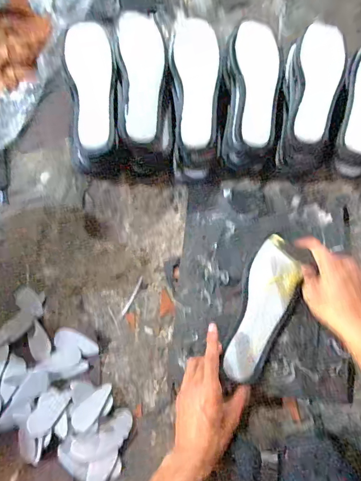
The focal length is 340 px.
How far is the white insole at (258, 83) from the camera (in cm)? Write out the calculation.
Edges: (253, 20), (263, 146)
Physical span ≈ 20.4 cm
Span in pixels = sqrt((263 - 253)^2 + (146 - 20)^2) = 126 px
Depth = focal length * physical span / span in pixels = 340 * 20.4 / 126 = 55.0 cm
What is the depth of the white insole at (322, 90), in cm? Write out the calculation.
Edges: (322, 22), (311, 143)
Physical span ≈ 20.1 cm
Span in pixels = sqrt((322 - 311)^2 + (143 - 22)^2) = 121 px
Depth = focal length * physical span / span in pixels = 340 * 20.1 / 121 = 56.5 cm
